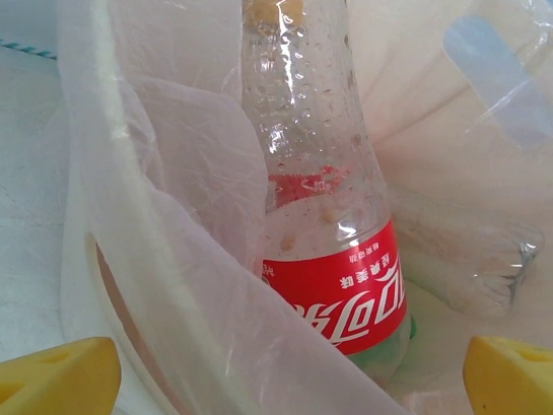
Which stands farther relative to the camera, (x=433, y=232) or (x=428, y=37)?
(x=433, y=232)

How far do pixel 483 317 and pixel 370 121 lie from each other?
14.9 cm

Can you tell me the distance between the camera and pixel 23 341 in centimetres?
28.5

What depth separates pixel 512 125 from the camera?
0.232 m

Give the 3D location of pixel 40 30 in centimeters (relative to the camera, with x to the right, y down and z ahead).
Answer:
(-21.1, -15.8, 35.8)

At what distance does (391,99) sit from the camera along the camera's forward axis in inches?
10.64

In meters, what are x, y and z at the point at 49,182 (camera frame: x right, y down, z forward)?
(-0.188, -0.021, 0.332)

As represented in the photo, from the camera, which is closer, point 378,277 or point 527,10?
point 378,277

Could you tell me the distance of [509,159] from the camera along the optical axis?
237 millimetres

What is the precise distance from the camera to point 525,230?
23.4cm

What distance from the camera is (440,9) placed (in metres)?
0.225

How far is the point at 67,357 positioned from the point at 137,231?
0.028 meters

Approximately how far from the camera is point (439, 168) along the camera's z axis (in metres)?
0.267

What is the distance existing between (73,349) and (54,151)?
0.309 m

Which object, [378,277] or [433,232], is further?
[433,232]

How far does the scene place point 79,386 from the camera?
0.254ft

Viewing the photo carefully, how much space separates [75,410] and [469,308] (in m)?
0.236
